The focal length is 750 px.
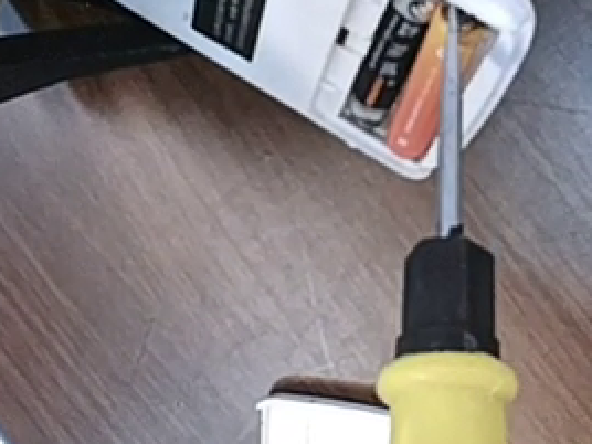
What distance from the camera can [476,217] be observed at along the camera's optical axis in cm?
18.4

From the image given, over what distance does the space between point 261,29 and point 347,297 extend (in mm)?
76

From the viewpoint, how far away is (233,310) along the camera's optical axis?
208mm

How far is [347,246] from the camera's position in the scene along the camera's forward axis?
0.195 m

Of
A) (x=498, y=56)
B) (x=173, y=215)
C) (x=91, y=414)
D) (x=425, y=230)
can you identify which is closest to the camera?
(x=498, y=56)

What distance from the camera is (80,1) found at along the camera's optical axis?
18.6cm

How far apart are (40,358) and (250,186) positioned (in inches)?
3.75

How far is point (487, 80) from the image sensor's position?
5.48 inches

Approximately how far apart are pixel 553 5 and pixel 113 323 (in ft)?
0.501

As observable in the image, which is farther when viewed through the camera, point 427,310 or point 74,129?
point 74,129

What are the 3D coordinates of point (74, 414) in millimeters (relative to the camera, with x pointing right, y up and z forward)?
(-73, -62, 233)

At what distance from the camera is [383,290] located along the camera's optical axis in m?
0.194

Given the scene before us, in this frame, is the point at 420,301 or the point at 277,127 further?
the point at 277,127

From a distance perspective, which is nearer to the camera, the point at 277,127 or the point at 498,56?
the point at 498,56

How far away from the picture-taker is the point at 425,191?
0.186 m

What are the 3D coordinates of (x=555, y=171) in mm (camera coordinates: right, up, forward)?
(63, 12, 176)

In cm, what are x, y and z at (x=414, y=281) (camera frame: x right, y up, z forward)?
(1.6, -0.8, 10.1)

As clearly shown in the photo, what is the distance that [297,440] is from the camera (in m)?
0.207

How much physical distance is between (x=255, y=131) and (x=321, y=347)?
60 millimetres

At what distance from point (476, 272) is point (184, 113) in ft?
0.399

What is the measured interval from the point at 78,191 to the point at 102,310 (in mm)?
36

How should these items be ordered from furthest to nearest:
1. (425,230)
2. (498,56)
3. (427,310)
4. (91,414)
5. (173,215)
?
(91,414) > (173,215) > (425,230) > (498,56) > (427,310)

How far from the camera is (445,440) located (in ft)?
0.282
